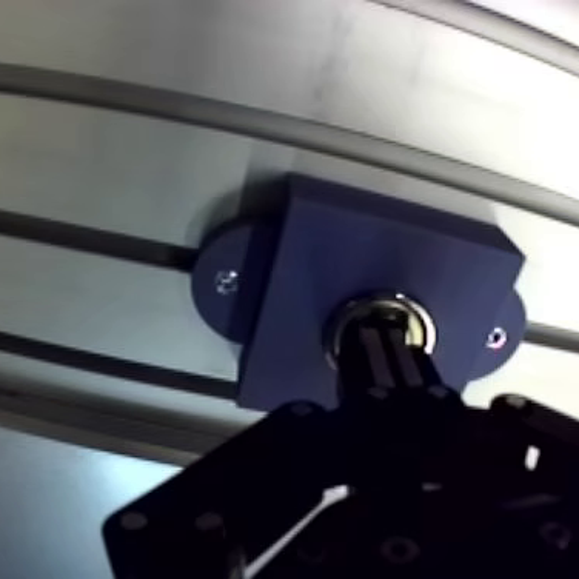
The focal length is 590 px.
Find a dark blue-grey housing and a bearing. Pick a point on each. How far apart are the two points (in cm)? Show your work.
Dark blue-grey housing: pixel (319, 262), depth ≈ 16.9 cm
Bearing: pixel (356, 314), depth ≈ 17.4 cm
Difference across the image ≈ 1.9 cm
Depth difference = 17.4 - 16.9 = 0.5 cm
Total distance = sqrt(difference across the image^2 + depth difference^2) = sqrt(1.9^2 + 0.5^2) = 2.0 cm
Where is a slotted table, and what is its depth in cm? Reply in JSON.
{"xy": [88, 154], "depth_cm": 17.7}
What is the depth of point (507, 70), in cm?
16.5
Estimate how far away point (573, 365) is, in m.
0.220
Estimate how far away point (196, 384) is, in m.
0.224
